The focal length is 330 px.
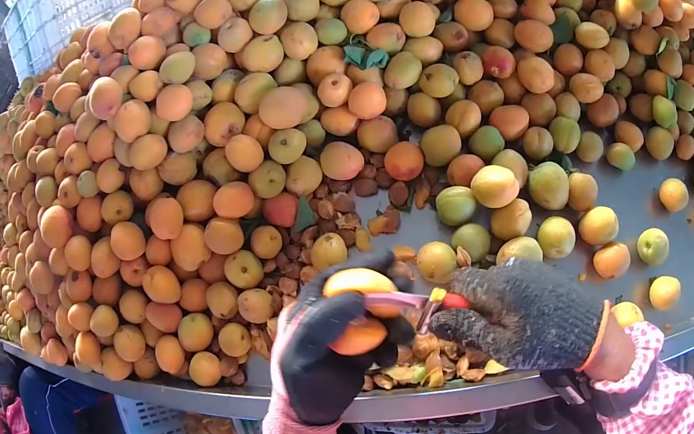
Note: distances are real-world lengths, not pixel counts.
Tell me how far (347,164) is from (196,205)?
184mm

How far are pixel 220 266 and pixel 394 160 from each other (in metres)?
0.241

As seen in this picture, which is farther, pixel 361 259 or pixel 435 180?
pixel 435 180

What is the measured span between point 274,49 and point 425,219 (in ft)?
0.902

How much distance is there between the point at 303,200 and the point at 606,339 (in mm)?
335

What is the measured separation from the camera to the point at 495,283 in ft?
0.617

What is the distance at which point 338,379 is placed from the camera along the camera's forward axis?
0.212m

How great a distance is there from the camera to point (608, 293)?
295 mm

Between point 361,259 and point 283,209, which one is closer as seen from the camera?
point 361,259

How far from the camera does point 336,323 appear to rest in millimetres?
196

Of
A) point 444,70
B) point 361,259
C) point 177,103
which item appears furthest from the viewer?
point 444,70

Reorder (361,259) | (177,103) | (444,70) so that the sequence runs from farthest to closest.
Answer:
(444,70)
(177,103)
(361,259)

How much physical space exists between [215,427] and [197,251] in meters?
0.570

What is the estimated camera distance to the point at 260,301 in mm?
346

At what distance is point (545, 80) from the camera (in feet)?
1.071

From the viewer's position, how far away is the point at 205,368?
1.084ft

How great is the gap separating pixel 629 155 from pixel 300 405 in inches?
18.74

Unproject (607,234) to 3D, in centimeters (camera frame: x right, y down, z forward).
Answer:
(28.0, 1.3, 27.4)

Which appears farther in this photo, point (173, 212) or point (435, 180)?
point (435, 180)

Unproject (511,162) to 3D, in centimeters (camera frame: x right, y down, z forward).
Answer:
(18.0, -6.3, 33.0)

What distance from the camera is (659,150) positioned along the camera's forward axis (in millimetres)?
314

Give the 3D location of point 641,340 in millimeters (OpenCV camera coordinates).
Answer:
(213, 87, 155)

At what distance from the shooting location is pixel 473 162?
0.348m
